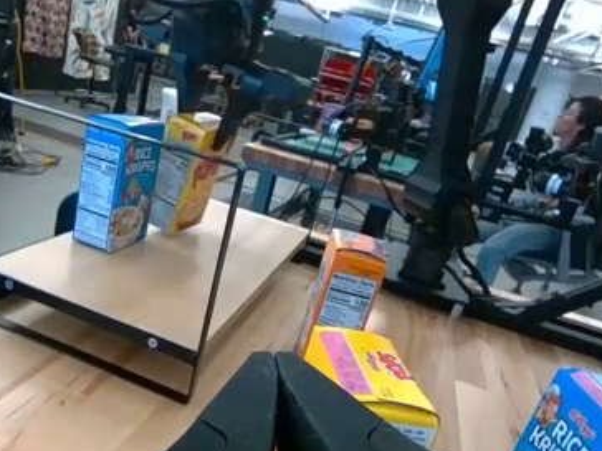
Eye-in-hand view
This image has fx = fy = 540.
aim check on the yellow box at (353, 356), tolerance 5 cm
No.
Is the target, the blue cereal box at (599, 443), left or right of where the fingers are?
Right.
camera to the blue cereal box at (599, 443) distance pls
Give it in centimetres.
25.9 cm.
How deep is the yellow box at (353, 356) relative to the fingertips, in the gripper's pointing direction? Give it in centimetres.
12.8 cm.
In the wrist camera, up or down from the end effector centerline, how far is the blue cereal box at (599, 443)? Give it in centimetres.
Down by 10.5 cm.
